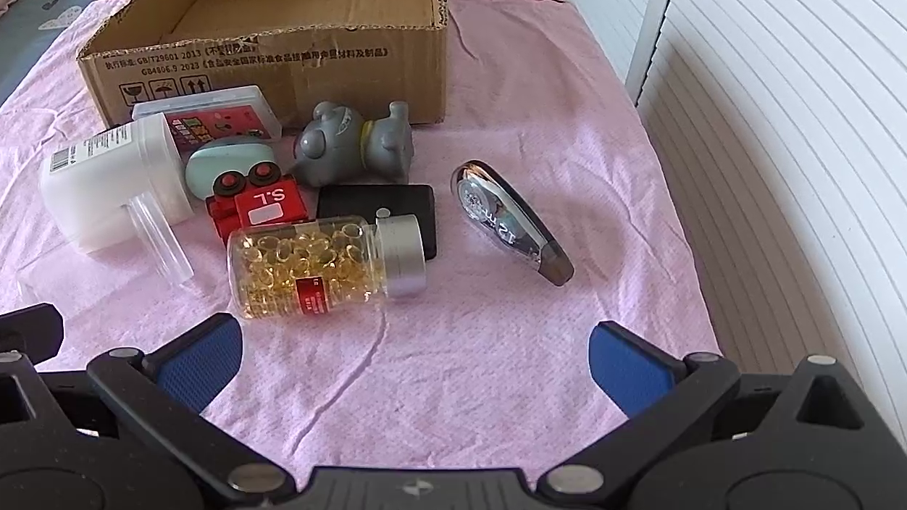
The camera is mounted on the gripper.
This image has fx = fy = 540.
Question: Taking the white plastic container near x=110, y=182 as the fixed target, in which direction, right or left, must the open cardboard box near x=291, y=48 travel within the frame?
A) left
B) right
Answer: A

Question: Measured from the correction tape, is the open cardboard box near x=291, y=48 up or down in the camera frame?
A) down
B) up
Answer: B

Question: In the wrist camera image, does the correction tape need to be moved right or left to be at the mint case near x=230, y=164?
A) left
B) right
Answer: A

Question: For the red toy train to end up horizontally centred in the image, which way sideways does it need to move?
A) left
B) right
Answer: B

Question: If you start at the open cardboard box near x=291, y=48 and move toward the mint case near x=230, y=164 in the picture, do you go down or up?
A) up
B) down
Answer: B

